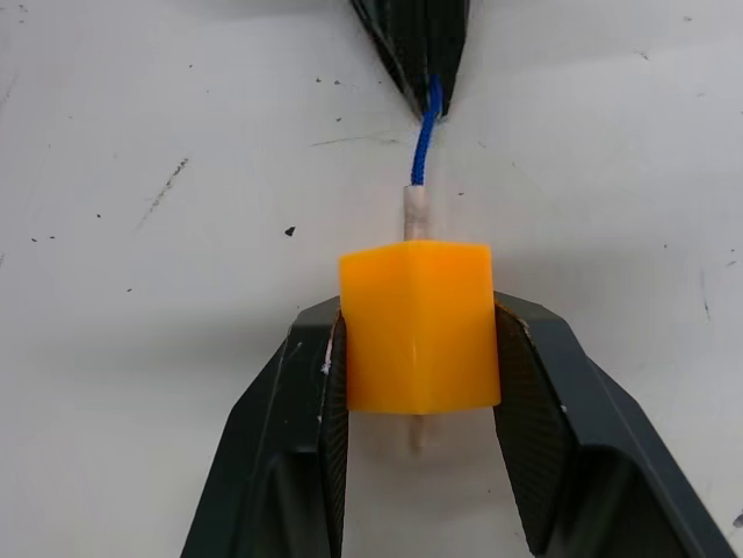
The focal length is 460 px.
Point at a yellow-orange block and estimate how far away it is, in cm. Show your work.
Location: (416, 297)
Edges: (413, 240), (425, 413)
Apparent span = sqrt((425 - 413)**2 + (413 - 240)**2) = 173 px
True span ~ 3.0 cm
Distance = focal length * true span / apparent span = 460 * 3.0 / 173 = 8.0 cm
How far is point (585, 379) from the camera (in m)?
0.066
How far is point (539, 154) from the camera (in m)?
0.111
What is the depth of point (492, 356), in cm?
8.2
